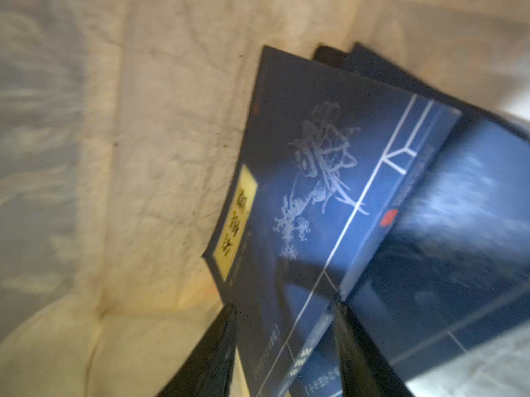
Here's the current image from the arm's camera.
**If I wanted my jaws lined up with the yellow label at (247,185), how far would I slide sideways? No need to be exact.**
Left 0.03 m.

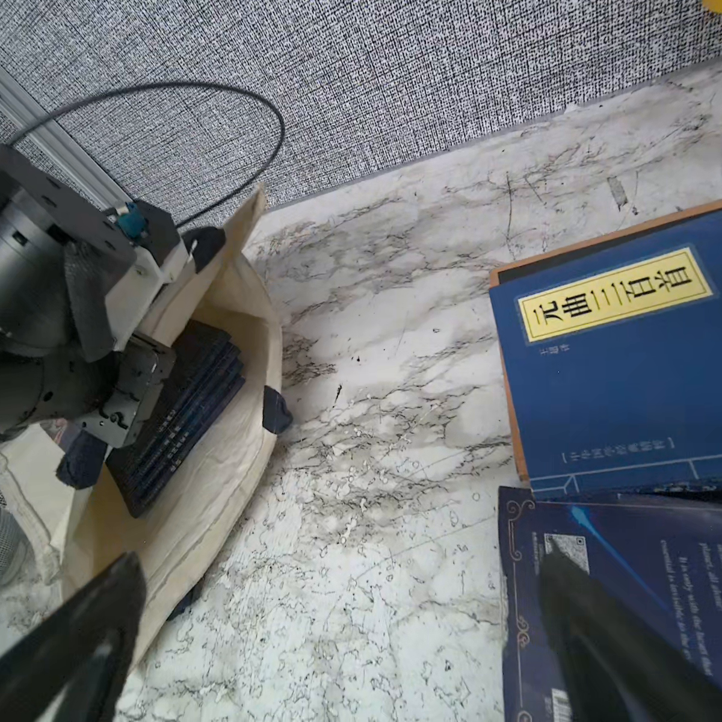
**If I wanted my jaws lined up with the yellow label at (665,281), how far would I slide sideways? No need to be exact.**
Right 0.18 m.

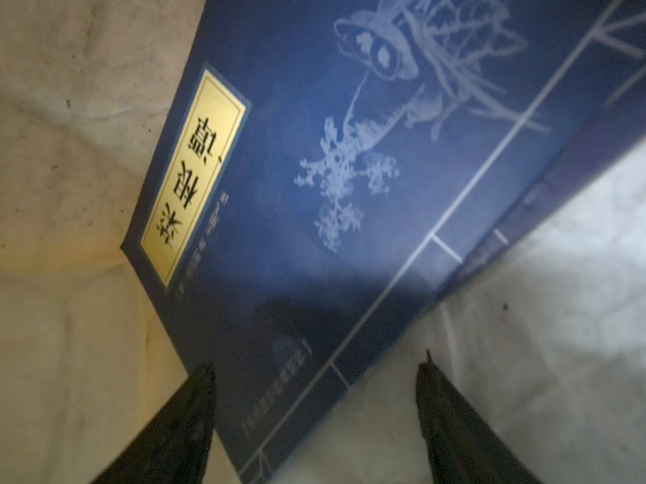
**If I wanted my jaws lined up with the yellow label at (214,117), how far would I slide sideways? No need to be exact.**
Left 0.04 m.

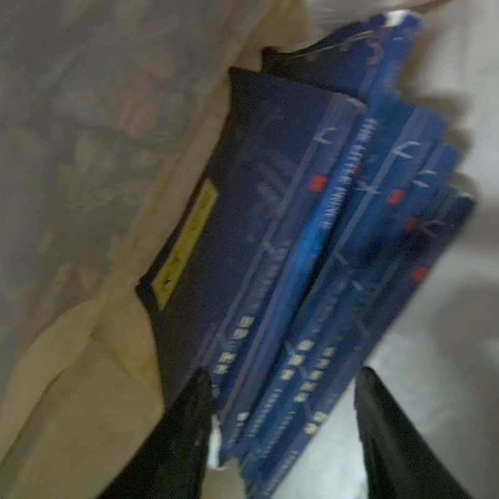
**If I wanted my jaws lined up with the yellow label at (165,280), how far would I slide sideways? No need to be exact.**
Left 0.08 m.

